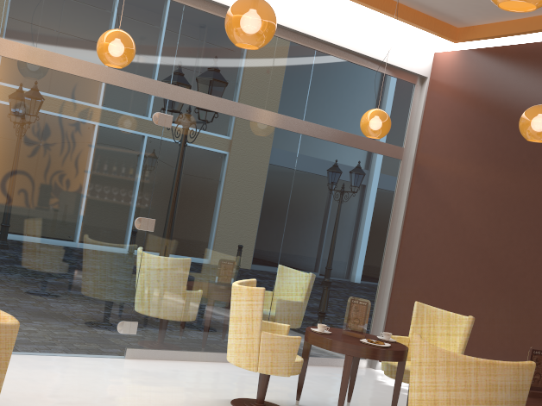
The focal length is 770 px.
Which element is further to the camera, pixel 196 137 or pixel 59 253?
pixel 196 137

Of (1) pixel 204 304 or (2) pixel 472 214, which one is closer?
(1) pixel 204 304

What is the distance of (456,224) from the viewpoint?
8.51 m

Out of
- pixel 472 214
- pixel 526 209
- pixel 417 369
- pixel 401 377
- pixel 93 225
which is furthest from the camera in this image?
pixel 472 214

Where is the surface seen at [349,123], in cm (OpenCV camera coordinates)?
(86, -88, 860)

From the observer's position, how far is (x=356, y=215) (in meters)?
8.80

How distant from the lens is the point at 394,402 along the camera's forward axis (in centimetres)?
638

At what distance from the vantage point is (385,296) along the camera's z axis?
9139 mm

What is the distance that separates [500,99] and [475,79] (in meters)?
0.45

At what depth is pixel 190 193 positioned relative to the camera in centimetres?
746

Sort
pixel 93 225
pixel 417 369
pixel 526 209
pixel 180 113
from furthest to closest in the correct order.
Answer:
pixel 526 209, pixel 180 113, pixel 93 225, pixel 417 369

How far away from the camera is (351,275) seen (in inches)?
348

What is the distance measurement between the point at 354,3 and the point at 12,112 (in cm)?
368

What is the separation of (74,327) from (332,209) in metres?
3.19

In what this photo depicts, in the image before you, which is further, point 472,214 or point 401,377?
point 472,214

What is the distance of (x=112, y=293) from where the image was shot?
277 inches

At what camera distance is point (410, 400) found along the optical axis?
15.1ft

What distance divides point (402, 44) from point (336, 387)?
3.93 metres

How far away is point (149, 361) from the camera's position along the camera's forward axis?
7250 millimetres

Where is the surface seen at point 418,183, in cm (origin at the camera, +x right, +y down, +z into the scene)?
(171, -23, 905)

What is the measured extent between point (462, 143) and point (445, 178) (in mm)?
420

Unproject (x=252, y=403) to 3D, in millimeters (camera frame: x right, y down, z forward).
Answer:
(-152, 1649, 6213)

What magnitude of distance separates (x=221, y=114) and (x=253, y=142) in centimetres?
48
